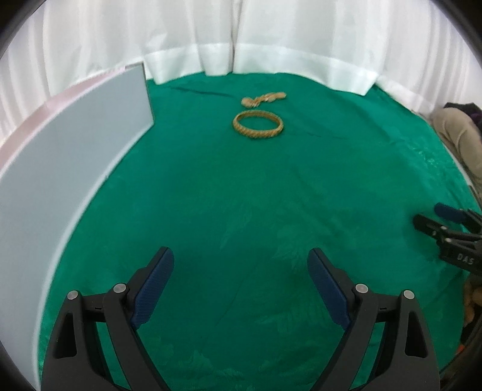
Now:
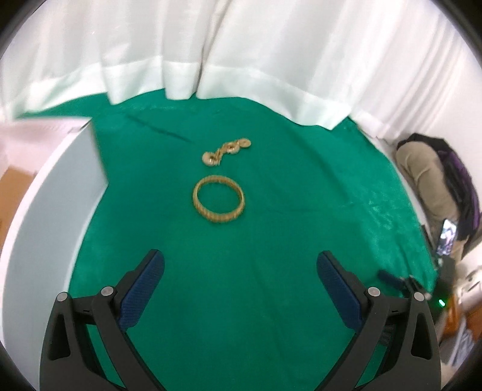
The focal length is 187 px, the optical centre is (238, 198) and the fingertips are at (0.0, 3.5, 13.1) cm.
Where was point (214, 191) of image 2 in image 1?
[253, 120]
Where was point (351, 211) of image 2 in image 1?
[393, 147]
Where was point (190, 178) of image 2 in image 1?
[231, 115]
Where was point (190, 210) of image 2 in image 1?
[231, 131]
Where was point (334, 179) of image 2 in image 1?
[373, 123]
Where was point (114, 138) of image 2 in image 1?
[160, 100]
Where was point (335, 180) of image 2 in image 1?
[374, 124]
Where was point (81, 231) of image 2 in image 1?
[123, 150]
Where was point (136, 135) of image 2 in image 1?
[180, 97]
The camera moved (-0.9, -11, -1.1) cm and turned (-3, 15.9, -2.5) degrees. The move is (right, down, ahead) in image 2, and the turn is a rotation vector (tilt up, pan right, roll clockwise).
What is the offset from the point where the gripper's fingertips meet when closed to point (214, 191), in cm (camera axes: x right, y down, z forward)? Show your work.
In image 1: (253, 120)
Lens distortion: too large to triangulate
Estimated depth ≈ 23.9 cm
Right of the camera = (x − centre x) × depth / focal length = (214 − 238) × 23.9 / 187 = -3.1 cm
Down from the camera = (y − centre y) × depth / focal length = (191 − 198) × 23.9 / 187 = -0.9 cm
From the fingertips = (right, down, depth) − fingertips = (-3.1, -0.9, 23.9) − (0.0, 3.5, 13.1) = (-3.1, -4.4, 10.8) cm
Between the fingers? no
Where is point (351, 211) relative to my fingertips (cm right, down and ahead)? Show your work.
In image 1: (393, 147)
Lens distortion: too large to triangulate
Estimated depth ≈ 28.6 cm
Right of the camera ≈ 19.8 cm
Down from the camera ≈ 2.3 cm
From the fingertips = (right, down, depth) − fingertips = (19.8, 2.3, 28.6) − (0.0, 3.5, 13.1) = (19.8, -1.2, 15.5) cm
Between the fingers? no
